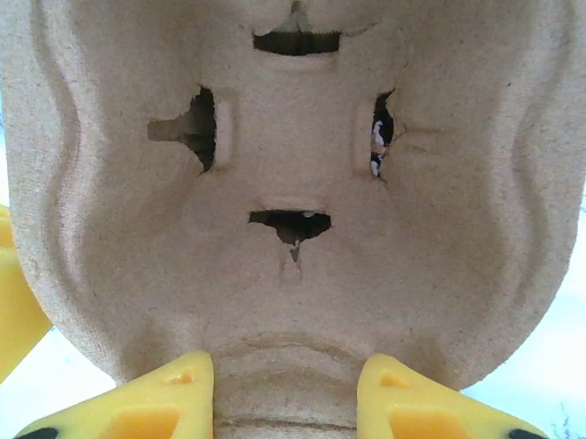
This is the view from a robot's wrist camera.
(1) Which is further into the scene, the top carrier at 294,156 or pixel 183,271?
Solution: The top carrier at 294,156
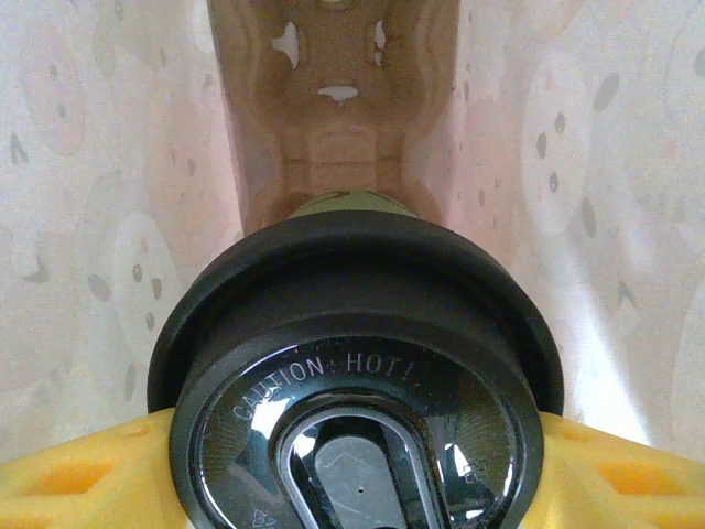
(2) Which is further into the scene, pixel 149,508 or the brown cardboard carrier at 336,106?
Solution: The brown cardboard carrier at 336,106
